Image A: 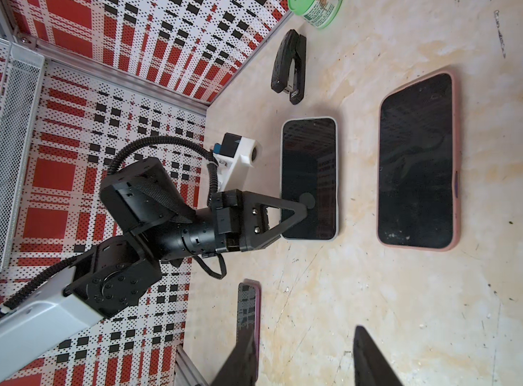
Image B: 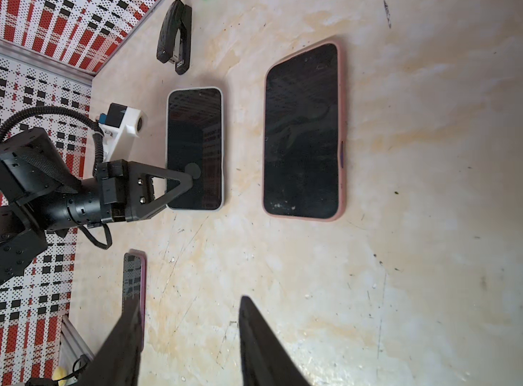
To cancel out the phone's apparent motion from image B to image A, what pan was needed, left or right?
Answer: right
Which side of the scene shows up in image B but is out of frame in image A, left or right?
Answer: right
